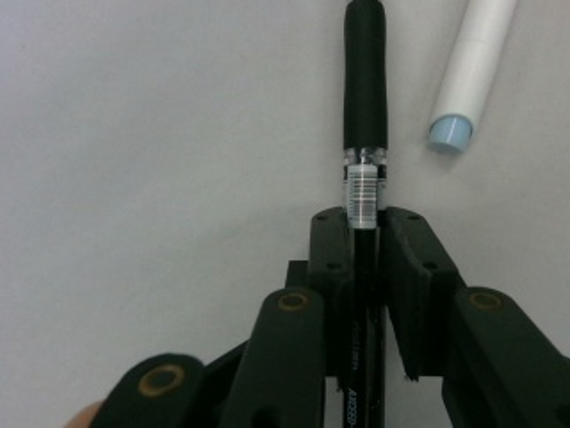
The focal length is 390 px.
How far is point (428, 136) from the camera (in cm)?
11.2
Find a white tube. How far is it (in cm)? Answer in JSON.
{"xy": [472, 61], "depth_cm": 10.2}
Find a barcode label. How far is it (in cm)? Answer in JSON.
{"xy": [362, 181], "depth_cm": 8.7}
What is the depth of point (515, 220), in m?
0.112
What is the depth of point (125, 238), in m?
0.110
